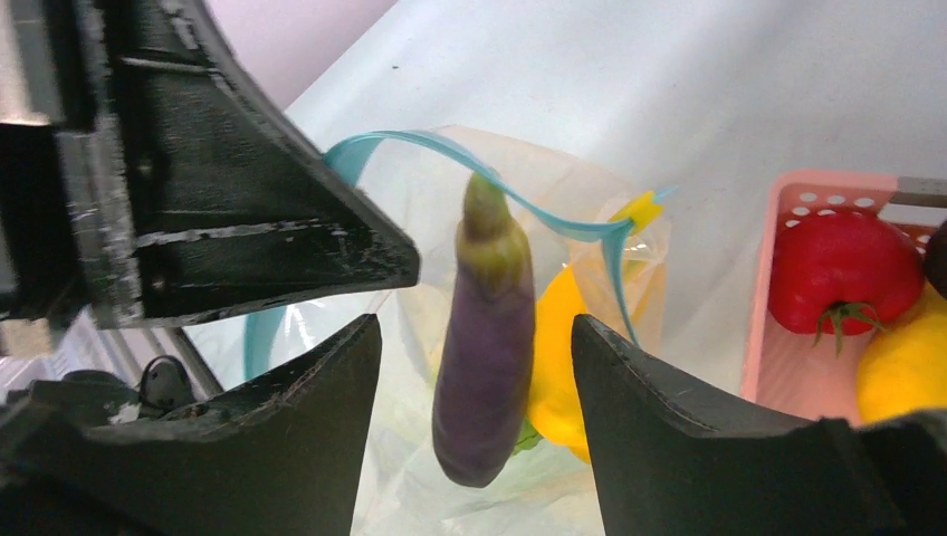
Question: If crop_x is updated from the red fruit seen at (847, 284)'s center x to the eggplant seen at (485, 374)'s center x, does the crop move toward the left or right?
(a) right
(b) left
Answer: (b)

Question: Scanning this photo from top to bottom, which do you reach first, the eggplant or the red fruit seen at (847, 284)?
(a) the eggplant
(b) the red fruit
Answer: (b)

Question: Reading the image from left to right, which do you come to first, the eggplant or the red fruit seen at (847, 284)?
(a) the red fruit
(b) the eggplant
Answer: (b)

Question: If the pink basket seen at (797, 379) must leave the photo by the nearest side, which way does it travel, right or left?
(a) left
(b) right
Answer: (b)

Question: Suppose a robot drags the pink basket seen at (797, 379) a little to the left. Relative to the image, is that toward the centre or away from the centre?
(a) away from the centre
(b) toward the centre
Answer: (b)

